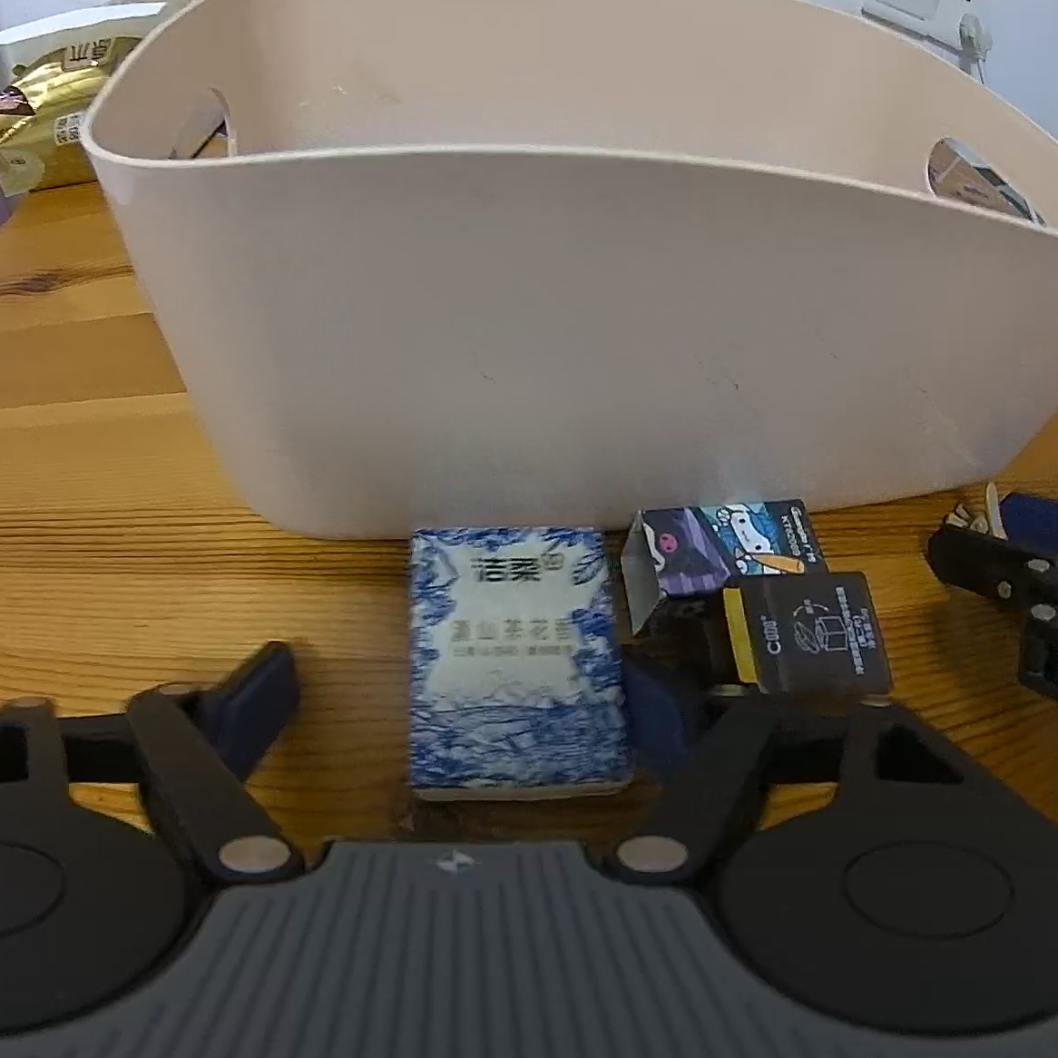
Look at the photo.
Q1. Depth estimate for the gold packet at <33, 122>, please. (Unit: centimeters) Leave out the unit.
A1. 29.1

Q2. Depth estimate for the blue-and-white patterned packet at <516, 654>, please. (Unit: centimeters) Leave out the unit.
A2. 14.0

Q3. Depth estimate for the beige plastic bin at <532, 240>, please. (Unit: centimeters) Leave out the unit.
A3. 9.4

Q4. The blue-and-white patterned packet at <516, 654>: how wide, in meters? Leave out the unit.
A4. 0.044

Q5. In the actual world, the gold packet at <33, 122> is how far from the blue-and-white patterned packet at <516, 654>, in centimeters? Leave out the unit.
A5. 38.7

